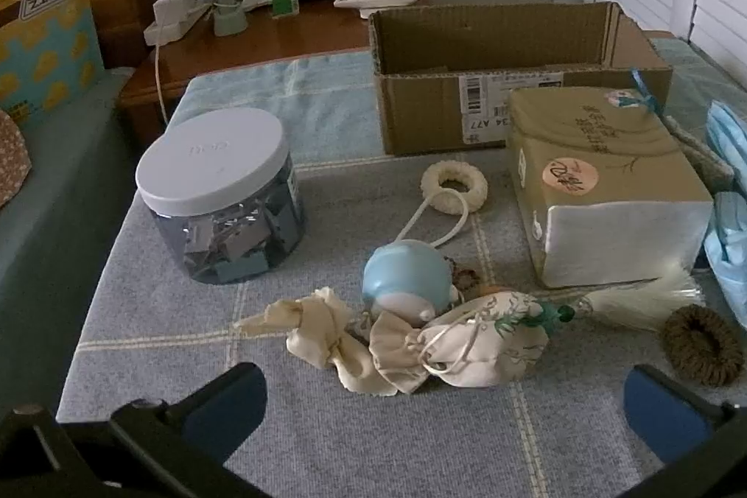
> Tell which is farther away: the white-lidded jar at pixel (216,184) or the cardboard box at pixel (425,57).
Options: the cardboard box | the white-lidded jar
the cardboard box
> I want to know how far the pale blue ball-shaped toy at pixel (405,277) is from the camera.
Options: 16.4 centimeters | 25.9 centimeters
25.9 centimeters
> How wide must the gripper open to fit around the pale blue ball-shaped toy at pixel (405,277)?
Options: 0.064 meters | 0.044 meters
0.044 meters
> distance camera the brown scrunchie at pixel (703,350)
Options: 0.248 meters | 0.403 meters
0.248 meters
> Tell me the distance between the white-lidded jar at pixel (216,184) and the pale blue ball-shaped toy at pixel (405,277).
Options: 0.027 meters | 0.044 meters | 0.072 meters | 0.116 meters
0.116 meters
